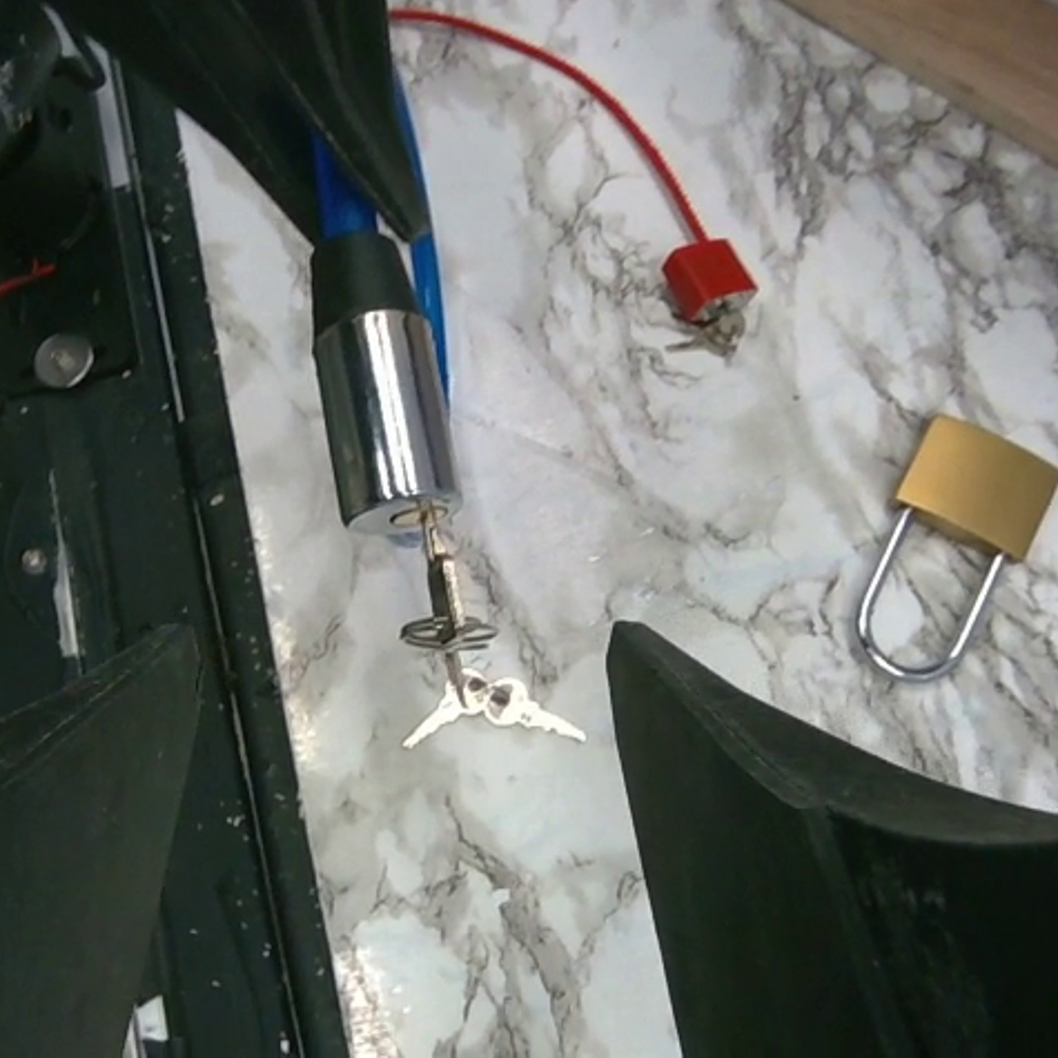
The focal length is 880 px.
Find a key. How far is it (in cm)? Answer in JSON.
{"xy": [508, 702], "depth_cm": 37.2}
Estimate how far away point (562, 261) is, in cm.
42.9
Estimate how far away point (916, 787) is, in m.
0.078
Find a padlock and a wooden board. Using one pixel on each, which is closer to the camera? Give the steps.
Padlock: pixel (983, 491), depth: about 36.5 cm
Wooden board: pixel (1043, 72), depth: about 41.9 cm
Comparison: 36.5 < 41.9
Closer: padlock
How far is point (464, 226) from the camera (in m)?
0.439
